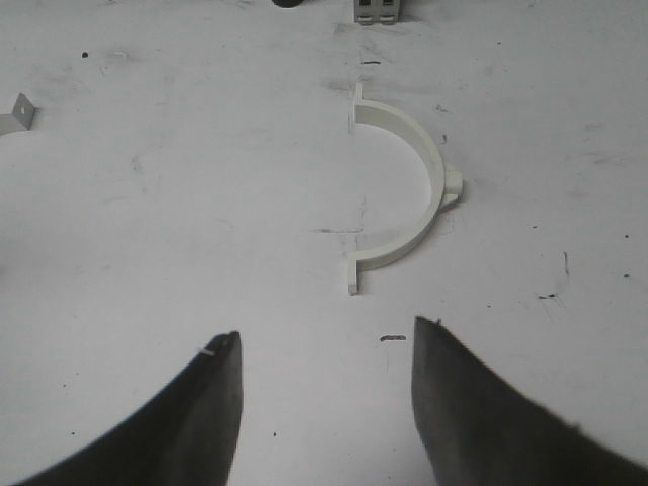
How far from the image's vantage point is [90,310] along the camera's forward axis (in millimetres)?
325

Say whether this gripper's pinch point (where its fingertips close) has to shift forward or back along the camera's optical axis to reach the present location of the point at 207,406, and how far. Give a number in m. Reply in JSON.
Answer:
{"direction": "back", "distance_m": 0.032}

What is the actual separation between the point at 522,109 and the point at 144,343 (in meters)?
0.305

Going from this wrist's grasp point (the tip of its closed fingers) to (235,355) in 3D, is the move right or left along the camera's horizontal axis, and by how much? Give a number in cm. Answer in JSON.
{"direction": "left", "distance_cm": 2.1}

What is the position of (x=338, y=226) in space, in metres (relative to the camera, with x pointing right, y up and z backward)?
(0.012, 0.003, -0.336)

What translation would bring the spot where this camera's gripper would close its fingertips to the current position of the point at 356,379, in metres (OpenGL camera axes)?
(0.018, -0.055, -0.178)

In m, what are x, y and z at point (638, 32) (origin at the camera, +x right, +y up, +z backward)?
(0.242, 0.151, -0.382)

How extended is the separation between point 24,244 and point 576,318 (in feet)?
1.189

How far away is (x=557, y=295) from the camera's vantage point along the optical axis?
0.305 m

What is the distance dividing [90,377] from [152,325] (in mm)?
46

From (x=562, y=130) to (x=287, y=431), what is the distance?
0.894 feet

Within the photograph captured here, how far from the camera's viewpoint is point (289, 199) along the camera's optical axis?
1.138 feet

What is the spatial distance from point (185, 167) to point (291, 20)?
15.6cm

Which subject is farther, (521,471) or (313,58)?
(313,58)

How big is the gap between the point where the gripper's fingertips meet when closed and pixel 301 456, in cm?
18.8

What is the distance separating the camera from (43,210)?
358 mm

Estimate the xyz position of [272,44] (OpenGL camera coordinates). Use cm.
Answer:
(-3.9, 15.2, -40.6)

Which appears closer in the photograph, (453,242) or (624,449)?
(624,449)

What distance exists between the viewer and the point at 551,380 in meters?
0.286

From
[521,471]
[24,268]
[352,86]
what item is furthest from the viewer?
[352,86]

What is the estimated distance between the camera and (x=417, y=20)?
0.404 metres

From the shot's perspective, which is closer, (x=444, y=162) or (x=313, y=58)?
(x=444, y=162)

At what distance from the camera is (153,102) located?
390mm

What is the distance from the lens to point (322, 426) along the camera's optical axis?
0.285m

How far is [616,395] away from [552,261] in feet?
0.270

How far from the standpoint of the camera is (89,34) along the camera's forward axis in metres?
0.426

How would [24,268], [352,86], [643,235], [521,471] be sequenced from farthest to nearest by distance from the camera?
[352,86] → [24,268] → [643,235] → [521,471]
